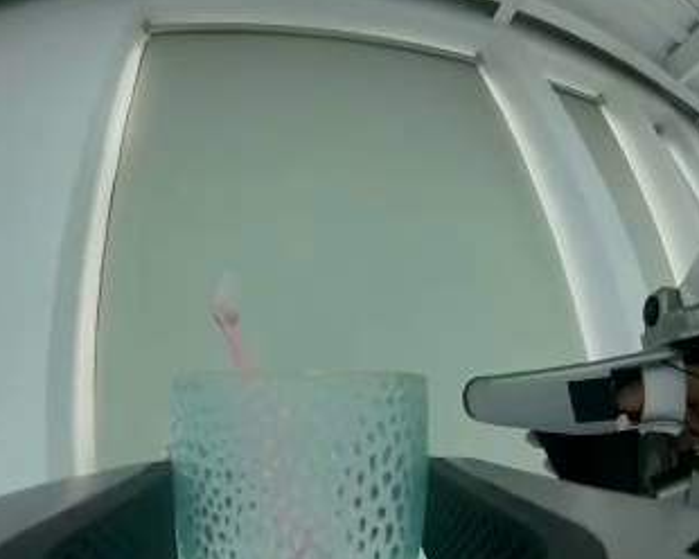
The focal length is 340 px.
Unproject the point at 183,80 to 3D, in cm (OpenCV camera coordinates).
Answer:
(-57.3, -72.3, 103.1)

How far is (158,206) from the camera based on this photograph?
0.839 m

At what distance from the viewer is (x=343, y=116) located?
1.142 metres

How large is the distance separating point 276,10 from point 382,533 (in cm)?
162.3

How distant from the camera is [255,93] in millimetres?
1081

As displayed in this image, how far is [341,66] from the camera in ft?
4.116

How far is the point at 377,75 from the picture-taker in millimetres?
1290

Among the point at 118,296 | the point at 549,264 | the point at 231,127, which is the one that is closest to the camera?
the point at 118,296

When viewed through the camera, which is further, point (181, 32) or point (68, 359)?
point (181, 32)

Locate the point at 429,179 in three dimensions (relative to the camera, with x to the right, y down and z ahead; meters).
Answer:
(0.275, -0.341, 1.134)

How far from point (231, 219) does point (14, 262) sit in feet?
1.774

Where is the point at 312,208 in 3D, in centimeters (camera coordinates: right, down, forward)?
(-10.5, -20.6, 96.2)

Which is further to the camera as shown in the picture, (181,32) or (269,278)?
(181,32)

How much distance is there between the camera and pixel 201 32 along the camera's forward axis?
114.3 centimetres

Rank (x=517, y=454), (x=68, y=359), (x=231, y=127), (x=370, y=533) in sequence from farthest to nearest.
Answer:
(x=231, y=127), (x=517, y=454), (x=68, y=359), (x=370, y=533)

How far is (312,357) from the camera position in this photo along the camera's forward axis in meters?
0.803

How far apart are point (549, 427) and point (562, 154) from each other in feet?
4.597

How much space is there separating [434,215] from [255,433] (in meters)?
1.084

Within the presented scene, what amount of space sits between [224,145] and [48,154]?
500mm

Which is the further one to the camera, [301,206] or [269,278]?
[301,206]

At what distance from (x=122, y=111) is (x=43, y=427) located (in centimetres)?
96.5

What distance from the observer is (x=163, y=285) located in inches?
30.18

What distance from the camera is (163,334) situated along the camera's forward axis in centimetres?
72.4
